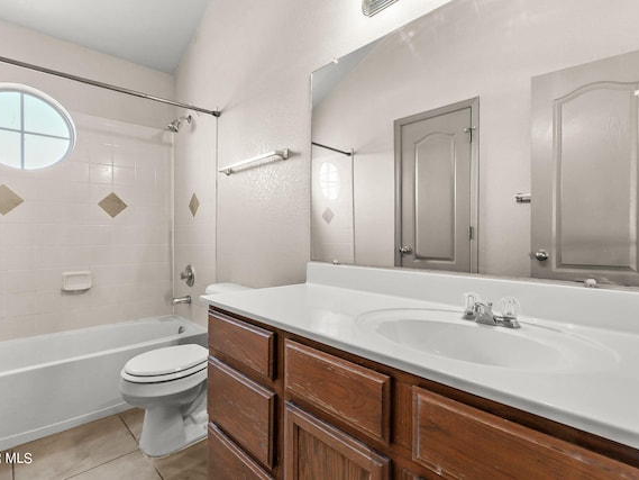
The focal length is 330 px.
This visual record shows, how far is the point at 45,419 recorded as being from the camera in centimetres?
176

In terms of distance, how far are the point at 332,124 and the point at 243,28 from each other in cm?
112

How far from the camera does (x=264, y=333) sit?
0.91m

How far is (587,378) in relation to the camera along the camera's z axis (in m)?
0.51

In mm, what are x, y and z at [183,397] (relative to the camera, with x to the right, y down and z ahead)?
(-675, 780, 1600)

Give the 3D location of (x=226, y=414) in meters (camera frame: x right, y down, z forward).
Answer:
(-0.30, 0.56, 1.05)

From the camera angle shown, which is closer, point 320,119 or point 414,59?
point 414,59

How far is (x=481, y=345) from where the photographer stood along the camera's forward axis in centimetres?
82

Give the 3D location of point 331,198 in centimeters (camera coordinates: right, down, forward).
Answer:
(5, -18, 144)

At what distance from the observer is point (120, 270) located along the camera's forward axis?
8.49 feet

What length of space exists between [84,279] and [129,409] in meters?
1.03

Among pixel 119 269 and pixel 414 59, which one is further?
pixel 119 269

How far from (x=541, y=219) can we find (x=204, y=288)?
214cm

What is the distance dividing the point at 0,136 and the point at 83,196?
24.1 inches

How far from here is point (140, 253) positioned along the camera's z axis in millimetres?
2694

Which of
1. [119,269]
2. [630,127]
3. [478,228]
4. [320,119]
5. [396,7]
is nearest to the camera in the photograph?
[630,127]

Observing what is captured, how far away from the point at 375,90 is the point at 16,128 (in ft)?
8.41

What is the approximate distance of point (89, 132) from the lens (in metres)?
2.43

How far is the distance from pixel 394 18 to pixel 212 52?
1.60 m

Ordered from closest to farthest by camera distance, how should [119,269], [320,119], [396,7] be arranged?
[396,7], [320,119], [119,269]

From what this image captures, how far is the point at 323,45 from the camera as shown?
1488 millimetres

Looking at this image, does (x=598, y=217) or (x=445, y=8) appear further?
(x=445, y=8)

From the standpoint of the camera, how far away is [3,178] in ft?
6.98
